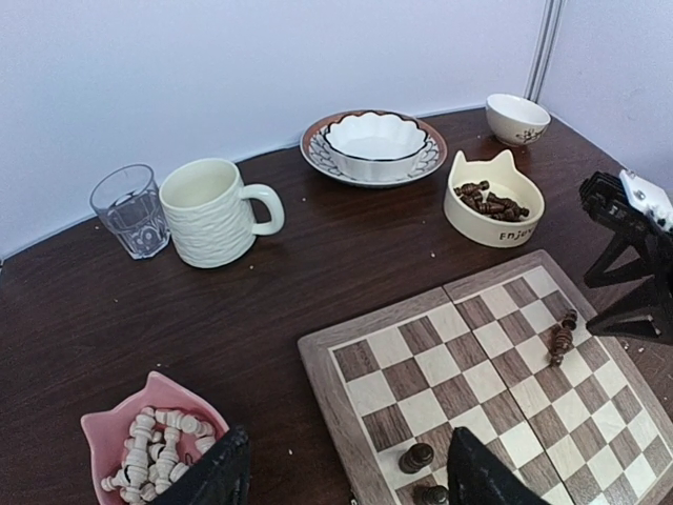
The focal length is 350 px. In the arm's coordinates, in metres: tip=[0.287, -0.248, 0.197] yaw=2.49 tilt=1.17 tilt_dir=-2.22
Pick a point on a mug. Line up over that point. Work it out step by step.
Mug: at (211, 244)
Where the gripper would land: (348, 495)
Gap right in the image ~ -0.144 m
Gap up in the image ~ 0.226 m
Image right, in the arm's axes = (cos(yaw), sin(yaw)) = (cos(2.49), sin(2.49)) = (-0.795, 0.606)
Image up, in the arm's axes = (-sin(yaw), cos(yaw)) = (-0.606, -0.795)
Move = gap right * image right + gap up * image up = -0.144 * (-0.795, 0.606) + 0.226 * (-0.606, -0.795) = (-0.022, -0.267) m
Goal = tip + move = (0.287, -0.248) + (-0.022, -0.267) = (0.265, -0.515) m
Distance to move = sqrt((-0.022)**2 + (-0.267)**2) = 0.268 m
Lined up before the move (within 0.02 m)? 0.268 >= 0.02, so no
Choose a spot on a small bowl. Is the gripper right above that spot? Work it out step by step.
Small bowl: at (489, 231)
Where the gripper would land: (348, 495)
Gap right in the image ~ 0.158 m
Gap up in the image ~ 0.260 m
Image right, in the arm's axes = (cos(yaw), sin(yaw)) = (cos(2.49), sin(2.49)) = (-0.795, 0.606)
Image up, in the arm's axes = (-sin(yaw), cos(yaw)) = (-0.606, -0.795)
Move = gap right * image right + gap up * image up = 0.158 * (-0.795, 0.606) + 0.260 * (-0.606, -0.795) = (-0.283, -0.111) m
Goal = tip + move = (0.287, -0.248) + (-0.283, -0.111) = (0.004, -0.359) m
Distance to move = sqrt((-0.283)**2 + (-0.111)**2) = 0.304 m
Lined up (within 0.02 m)? 0.304 >= 0.02, so no
